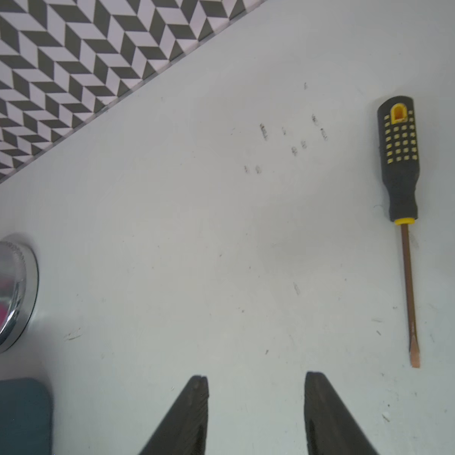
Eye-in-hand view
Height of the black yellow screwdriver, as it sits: 0.031 meters
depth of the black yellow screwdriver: 0.192 meters
